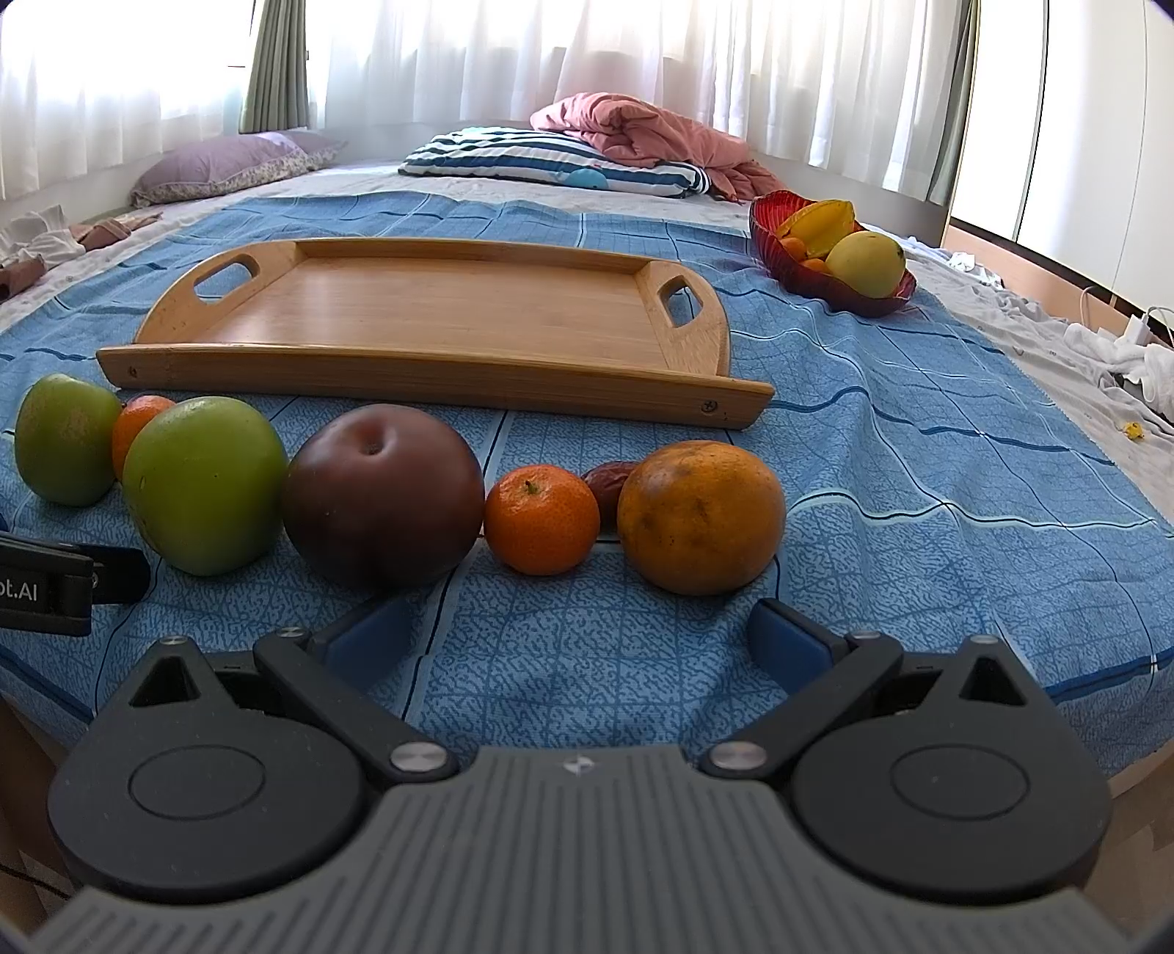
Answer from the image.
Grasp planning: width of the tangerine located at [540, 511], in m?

My estimate is 0.035 m.

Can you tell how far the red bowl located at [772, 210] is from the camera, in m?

I'd estimate 0.592 m.

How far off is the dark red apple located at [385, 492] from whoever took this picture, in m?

0.139 m, roughly.

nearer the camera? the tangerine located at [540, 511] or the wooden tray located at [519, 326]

It's the tangerine.

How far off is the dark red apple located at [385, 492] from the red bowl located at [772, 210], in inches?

That's roughly 24.6 in.

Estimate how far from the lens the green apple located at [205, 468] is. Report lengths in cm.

About 13.5 cm from the camera.

